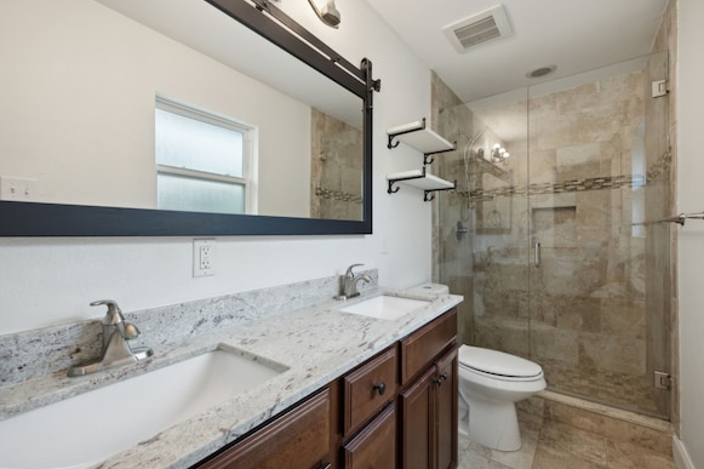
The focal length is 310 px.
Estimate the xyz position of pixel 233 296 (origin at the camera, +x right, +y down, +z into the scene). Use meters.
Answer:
(-0.40, 0.21, 1.03)

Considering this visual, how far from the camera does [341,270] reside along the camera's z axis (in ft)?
5.05

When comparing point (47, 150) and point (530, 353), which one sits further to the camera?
point (530, 353)

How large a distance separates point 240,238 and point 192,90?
1.58 feet

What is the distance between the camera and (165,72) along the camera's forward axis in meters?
0.88

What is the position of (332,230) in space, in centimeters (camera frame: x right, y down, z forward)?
(-9, -2, 144)

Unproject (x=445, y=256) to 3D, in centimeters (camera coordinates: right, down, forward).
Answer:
(77, 18, 258)

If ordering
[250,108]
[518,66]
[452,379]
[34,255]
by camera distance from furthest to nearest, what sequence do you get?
[518,66] > [452,379] > [250,108] > [34,255]

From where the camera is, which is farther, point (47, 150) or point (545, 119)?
point (545, 119)

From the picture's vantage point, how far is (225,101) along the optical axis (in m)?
1.04

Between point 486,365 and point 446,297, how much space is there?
28.7 inches

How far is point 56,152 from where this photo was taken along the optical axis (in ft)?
2.27

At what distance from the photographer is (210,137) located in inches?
38.6

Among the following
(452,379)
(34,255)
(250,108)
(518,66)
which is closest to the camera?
(34,255)

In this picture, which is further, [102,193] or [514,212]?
[514,212]

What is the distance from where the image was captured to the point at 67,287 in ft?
2.35

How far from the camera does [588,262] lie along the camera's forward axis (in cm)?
242

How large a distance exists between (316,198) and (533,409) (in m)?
2.13

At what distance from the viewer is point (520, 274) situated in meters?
2.64

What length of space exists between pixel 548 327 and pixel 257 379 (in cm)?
257

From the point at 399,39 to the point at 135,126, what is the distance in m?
1.82

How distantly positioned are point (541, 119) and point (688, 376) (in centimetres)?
197

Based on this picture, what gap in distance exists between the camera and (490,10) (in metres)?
1.80
